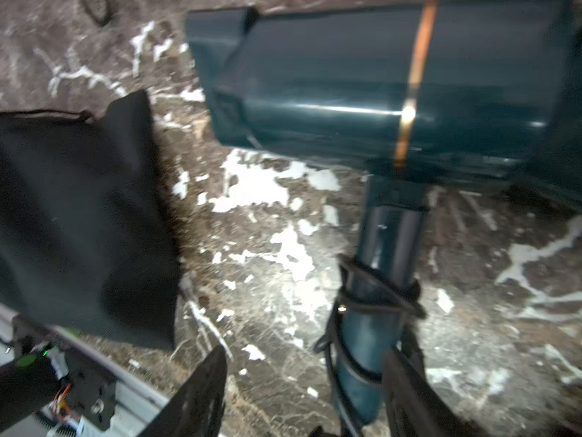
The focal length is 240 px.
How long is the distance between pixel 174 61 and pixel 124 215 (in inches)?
4.77

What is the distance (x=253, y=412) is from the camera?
0.697 ft

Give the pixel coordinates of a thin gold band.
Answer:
(410,113)

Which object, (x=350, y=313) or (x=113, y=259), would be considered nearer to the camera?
(x=350, y=313)

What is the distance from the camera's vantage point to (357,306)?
0.122 meters

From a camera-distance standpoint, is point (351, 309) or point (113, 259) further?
point (113, 259)

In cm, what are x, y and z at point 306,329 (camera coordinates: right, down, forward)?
(1.2, 7.8, 18.2)

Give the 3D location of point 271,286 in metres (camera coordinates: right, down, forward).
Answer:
(-0.014, 0.049, 0.190)

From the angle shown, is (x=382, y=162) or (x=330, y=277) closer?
(x=382, y=162)

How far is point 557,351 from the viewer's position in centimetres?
12.2

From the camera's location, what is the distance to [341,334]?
13.8cm

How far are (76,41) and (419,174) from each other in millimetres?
334

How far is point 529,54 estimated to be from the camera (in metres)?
0.069

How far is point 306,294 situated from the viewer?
0.587ft

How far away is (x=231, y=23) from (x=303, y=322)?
176mm

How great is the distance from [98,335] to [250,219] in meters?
0.133

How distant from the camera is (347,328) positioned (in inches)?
5.25

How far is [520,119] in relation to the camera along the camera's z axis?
0.234ft
